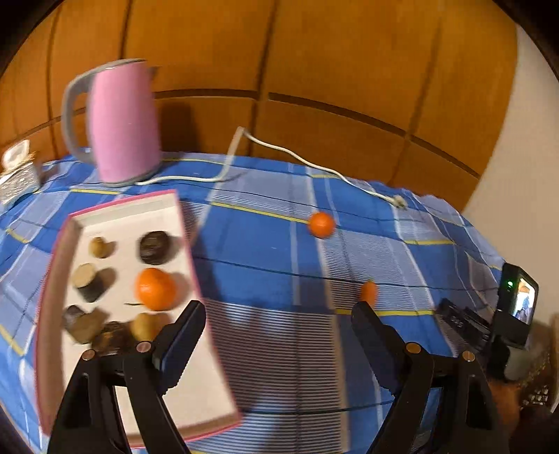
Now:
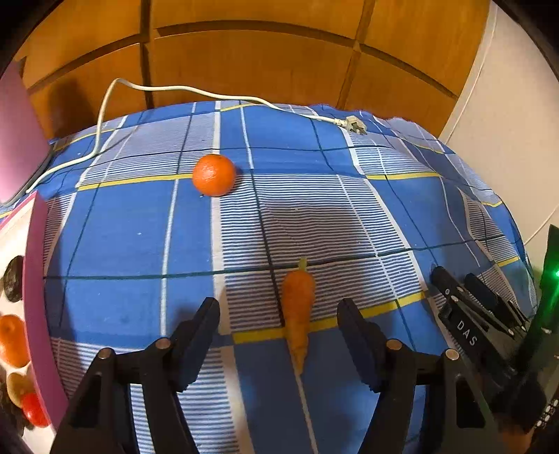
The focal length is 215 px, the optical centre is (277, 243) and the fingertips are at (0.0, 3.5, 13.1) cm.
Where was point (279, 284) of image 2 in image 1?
[358, 290]
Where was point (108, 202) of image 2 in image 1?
[244, 221]
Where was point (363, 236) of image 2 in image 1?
[400, 275]
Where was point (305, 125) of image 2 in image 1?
[367, 199]
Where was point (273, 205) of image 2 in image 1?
[352, 249]
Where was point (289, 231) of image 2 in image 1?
[361, 264]
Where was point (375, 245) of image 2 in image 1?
[406, 281]
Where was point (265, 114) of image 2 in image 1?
[342, 186]
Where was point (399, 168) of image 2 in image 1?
[426, 237]
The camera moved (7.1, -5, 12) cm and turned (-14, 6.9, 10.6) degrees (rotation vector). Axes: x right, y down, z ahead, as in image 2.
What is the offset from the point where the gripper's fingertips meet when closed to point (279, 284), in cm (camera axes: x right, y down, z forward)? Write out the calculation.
Match in image 1: (358, 290)
Lens distortion: small
With the camera's turn undone = (358, 290) rotated by (14, -6.9, -10.6) degrees = (331, 224)
Shift in y = 224 - 284 = -60 px
Pixels from centre = 224 - 243 = -19 px
Depth = (focal length × move down - pixels from centre × move ahead) / shift = (215 × (-5) - (-19) × 12) / (-60) = (-1075 - (-228)) / (-60) = -847 / (-60) = 14.1 cm
Right of the camera = (x - centre x) × depth / focal length = (279 - 277) × 14.1 / 215 = 0.1 cm
Down from the camera = (y - centre y) × depth / focal length = (284 - 243) × 14.1 / 215 = 2.7 cm
Offset = (right, down, depth) - fingertips = (0.1, 2.7, 14.1) - (0.0, 3.5, 13.1) = (0.1, -0.8, 1.0) cm
Between the fingers? maybe
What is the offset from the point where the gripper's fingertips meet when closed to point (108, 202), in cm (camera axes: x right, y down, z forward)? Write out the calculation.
Match in image 1: (244, 221)
Lens distortion: too large to triangulate
Estimated depth ≈ 16.0 cm
Right of the camera ≈ -16.5 cm
Down from the camera ≈ -4.0 cm
Offset = (right, down, depth) - fingertips = (-16.5, -4.0, 16.0) - (0.0, 3.5, 13.1) = (-16.5, -7.5, 2.9) cm
Between the fingers? no
